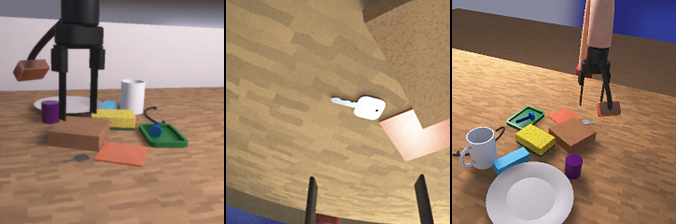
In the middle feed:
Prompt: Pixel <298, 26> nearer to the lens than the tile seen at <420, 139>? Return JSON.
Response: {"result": true}

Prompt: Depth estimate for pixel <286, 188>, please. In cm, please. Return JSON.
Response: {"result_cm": 34.2}

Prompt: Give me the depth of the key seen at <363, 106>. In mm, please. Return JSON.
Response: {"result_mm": 183}

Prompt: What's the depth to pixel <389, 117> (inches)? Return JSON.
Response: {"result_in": 7.6}

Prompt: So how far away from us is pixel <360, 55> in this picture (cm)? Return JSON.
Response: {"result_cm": 15.0}

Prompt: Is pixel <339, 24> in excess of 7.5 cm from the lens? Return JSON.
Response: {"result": true}

